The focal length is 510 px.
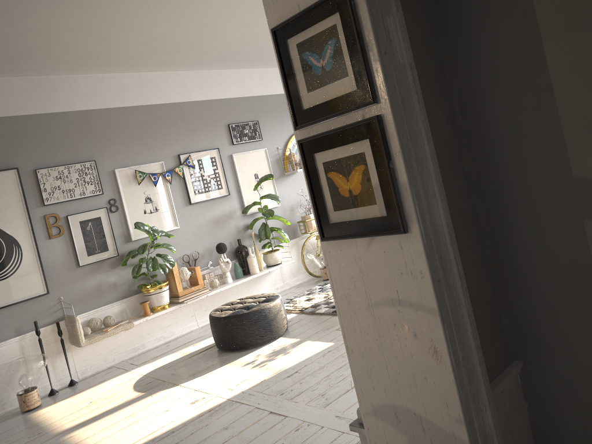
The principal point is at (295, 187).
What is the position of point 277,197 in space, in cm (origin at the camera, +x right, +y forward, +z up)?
(-23, 652, -13)

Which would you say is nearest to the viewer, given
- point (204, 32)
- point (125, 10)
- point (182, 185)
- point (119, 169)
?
point (125, 10)

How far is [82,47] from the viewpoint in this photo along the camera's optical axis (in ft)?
15.1

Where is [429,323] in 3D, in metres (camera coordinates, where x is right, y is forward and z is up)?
(0.40, 1.52, -0.41)

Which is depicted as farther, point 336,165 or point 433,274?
point 336,165

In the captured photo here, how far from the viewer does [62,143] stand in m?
5.18

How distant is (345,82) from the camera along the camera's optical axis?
61.8 inches

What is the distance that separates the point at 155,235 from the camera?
5.36 metres

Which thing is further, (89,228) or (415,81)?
(89,228)

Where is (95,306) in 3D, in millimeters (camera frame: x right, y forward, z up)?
(-2021, 5160, -1207)

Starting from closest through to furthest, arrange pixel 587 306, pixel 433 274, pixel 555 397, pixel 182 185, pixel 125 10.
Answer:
pixel 433 274 → pixel 587 306 → pixel 555 397 → pixel 125 10 → pixel 182 185

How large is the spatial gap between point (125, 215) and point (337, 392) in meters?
3.20

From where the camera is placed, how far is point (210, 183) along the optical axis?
6.25 meters

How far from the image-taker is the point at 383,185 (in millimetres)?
1540

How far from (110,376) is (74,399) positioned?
449 millimetres

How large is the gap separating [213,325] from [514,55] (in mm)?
3830

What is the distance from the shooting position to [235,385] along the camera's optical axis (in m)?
3.84

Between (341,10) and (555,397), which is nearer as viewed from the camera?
(341,10)

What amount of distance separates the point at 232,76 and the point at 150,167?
1786 mm

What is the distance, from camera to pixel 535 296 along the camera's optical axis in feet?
5.68

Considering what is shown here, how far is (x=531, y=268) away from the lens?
5.65 ft

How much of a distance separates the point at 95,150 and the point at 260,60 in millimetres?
2417

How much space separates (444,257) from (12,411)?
4.51 meters
